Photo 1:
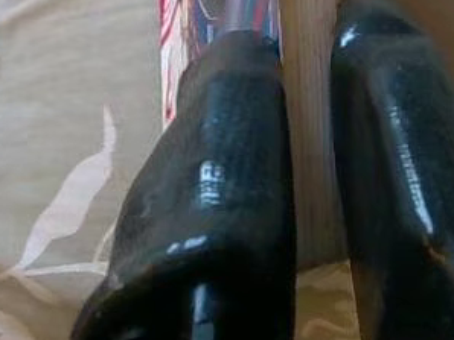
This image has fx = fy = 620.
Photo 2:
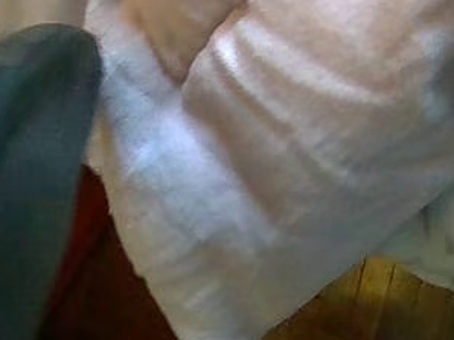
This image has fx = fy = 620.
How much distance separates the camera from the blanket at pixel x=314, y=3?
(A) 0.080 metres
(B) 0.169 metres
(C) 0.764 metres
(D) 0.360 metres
(A) 0.080 metres
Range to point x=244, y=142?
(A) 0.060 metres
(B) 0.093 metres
(B) 0.093 metres
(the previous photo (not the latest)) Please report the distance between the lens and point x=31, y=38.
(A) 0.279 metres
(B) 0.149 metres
(A) 0.279 metres
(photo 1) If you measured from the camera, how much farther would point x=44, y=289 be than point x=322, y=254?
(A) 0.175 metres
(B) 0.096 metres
(A) 0.175 metres
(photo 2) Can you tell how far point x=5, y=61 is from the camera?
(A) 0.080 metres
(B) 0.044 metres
(A) 0.080 metres
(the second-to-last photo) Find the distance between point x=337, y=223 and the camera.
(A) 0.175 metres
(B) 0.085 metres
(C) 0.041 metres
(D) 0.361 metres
(B) 0.085 metres
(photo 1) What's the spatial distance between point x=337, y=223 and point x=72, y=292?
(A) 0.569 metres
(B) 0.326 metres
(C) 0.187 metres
(C) 0.187 metres
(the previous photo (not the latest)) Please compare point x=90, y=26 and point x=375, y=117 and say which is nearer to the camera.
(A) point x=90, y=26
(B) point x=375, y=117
(B) point x=375, y=117
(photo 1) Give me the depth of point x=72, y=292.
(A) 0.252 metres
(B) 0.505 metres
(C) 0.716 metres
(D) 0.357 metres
(A) 0.252 metres
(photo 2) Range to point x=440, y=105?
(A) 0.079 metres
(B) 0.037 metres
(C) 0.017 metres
(A) 0.079 metres
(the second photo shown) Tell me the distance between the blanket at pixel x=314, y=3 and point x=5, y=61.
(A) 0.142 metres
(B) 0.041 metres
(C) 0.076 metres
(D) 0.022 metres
(B) 0.041 metres
